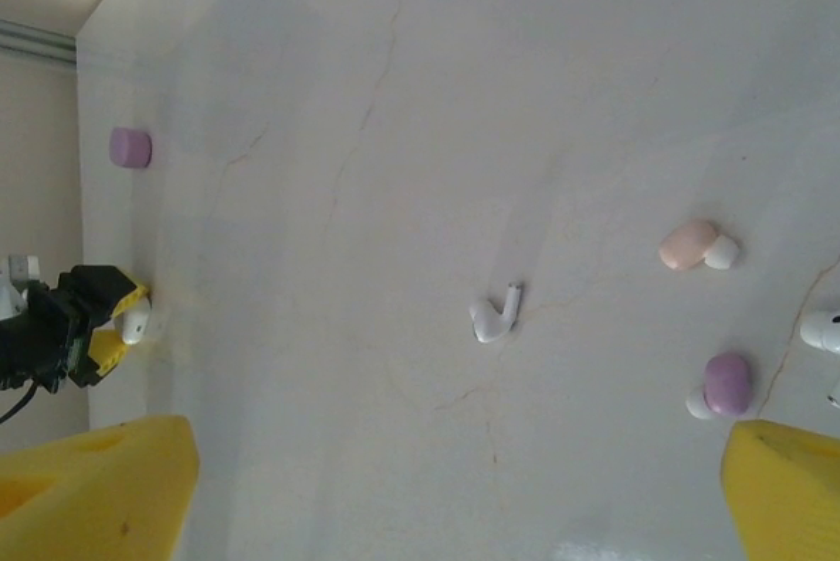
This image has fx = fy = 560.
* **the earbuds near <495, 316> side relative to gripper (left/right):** Right
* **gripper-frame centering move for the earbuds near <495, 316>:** 1.9 cm to the right, 8.2 cm down
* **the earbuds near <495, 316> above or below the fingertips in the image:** Above
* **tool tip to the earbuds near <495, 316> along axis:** 16.0 cm
